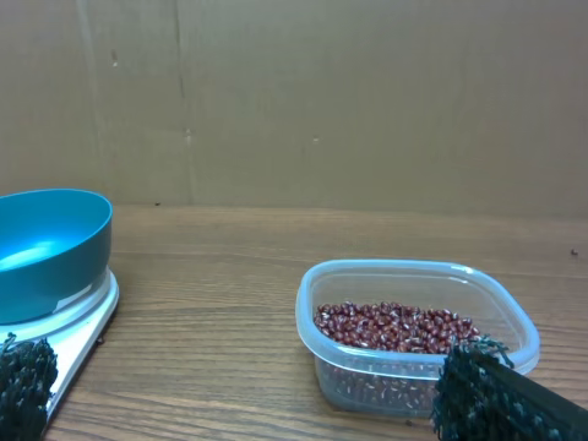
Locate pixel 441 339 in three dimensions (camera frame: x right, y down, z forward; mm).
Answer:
(113, 93, 322)

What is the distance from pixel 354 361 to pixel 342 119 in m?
0.40

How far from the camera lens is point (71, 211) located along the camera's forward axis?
1.325ft

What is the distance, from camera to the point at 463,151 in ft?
1.94

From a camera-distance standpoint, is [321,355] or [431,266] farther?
[431,266]

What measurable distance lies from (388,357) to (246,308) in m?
0.19

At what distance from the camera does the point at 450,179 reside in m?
0.61

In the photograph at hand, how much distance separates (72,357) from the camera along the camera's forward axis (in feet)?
1.00

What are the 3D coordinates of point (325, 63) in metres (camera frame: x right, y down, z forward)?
(0.041, -0.213, 0.543)

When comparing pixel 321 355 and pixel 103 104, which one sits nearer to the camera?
pixel 321 355

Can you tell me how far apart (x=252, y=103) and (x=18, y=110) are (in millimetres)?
368

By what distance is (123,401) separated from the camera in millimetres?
296

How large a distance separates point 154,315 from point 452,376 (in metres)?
0.34

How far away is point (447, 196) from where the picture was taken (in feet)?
2.04

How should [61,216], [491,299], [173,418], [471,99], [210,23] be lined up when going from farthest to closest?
[471,99] > [210,23] > [61,216] > [491,299] > [173,418]

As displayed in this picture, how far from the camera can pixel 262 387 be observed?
1.033 ft

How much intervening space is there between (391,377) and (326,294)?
0.10 meters

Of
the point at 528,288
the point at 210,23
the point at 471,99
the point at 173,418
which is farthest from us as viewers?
the point at 471,99

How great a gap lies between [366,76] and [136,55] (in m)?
0.32

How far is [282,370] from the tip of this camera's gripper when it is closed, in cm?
25.5

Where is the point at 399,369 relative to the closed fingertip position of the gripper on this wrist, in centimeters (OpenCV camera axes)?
(7.5, 5.7, 15.7)

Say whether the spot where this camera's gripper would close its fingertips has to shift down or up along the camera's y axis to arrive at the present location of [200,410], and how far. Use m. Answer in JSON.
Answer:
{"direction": "down", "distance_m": 0.109}

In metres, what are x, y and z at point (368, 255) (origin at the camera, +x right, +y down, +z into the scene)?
(0.090, 0.043, 0.508)

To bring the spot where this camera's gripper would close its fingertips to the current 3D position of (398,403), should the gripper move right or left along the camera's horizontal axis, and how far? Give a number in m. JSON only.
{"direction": "right", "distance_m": 0.080}

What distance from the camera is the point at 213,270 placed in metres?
0.46

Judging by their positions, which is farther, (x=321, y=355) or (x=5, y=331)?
(x=5, y=331)

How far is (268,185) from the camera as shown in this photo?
0.62 metres
